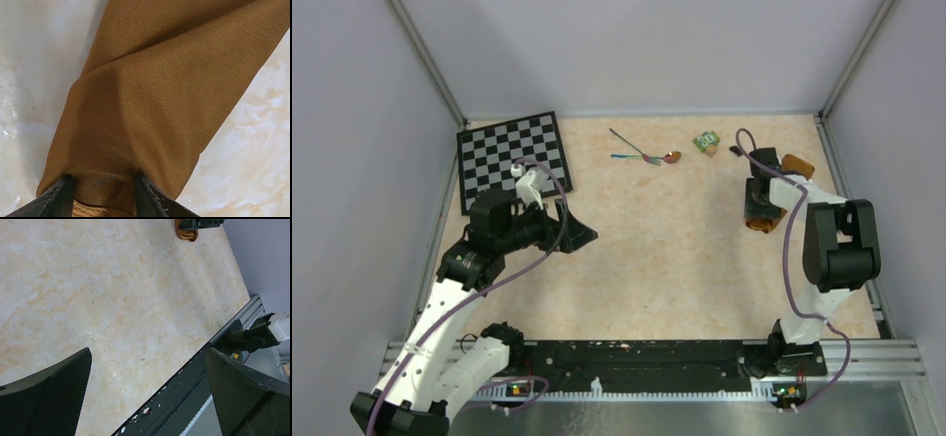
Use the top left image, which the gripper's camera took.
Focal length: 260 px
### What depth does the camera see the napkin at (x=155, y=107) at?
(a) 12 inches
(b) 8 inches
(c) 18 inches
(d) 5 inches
(d)

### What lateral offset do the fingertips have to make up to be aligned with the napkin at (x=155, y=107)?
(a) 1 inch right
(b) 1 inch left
(a)

